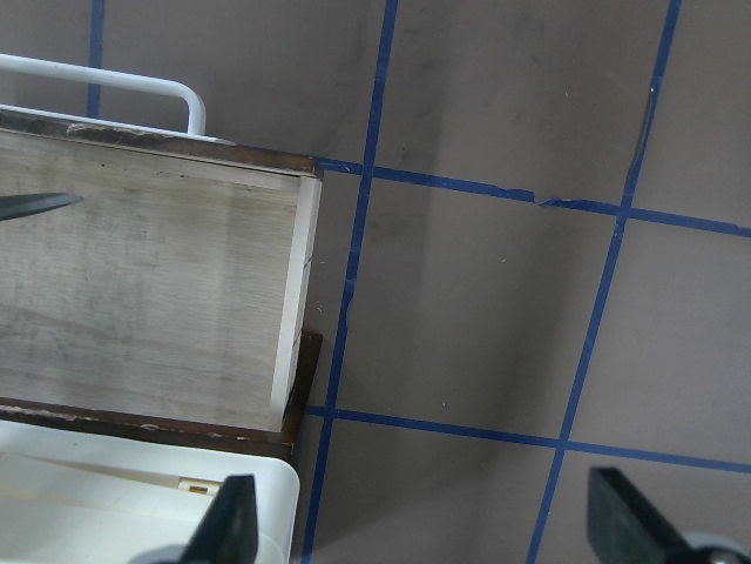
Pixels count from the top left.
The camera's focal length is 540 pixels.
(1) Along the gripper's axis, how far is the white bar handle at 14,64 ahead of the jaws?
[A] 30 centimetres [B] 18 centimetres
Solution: B
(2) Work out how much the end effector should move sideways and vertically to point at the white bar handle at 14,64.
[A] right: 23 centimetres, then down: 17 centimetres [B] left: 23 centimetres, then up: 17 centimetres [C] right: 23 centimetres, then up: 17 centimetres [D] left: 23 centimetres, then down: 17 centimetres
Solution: B
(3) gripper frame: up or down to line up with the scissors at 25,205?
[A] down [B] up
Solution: B
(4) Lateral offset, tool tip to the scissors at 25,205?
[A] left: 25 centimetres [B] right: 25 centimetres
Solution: A
